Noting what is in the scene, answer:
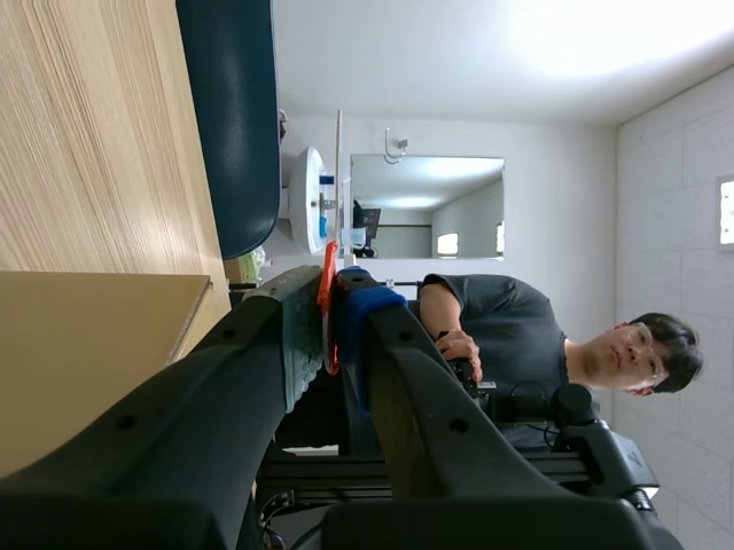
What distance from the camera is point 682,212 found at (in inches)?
88.69

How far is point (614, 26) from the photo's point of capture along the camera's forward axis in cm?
174.5

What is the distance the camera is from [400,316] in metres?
0.098

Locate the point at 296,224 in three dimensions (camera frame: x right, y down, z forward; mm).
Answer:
(-420, -261, 2445)

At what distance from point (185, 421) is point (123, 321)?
138 millimetres

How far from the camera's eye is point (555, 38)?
1.838 meters

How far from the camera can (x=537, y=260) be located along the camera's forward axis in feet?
9.112

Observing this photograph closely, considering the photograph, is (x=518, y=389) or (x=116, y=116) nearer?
(x=116, y=116)

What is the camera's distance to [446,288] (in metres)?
1.109

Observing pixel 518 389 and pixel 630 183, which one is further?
pixel 630 183

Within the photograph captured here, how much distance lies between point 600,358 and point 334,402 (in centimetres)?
67.3

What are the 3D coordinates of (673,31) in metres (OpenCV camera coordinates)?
(1.193, -0.958, 1.761)

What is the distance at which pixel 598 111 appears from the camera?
8.433ft

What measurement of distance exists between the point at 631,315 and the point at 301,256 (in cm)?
197.8

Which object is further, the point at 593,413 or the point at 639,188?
the point at 639,188

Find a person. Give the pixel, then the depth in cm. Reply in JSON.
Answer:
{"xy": [539, 345], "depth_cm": 111.6}

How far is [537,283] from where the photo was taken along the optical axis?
2.781 metres

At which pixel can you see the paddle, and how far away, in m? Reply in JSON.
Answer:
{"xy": [330, 307], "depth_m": 0.118}

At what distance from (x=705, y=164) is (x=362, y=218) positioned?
1.889 metres
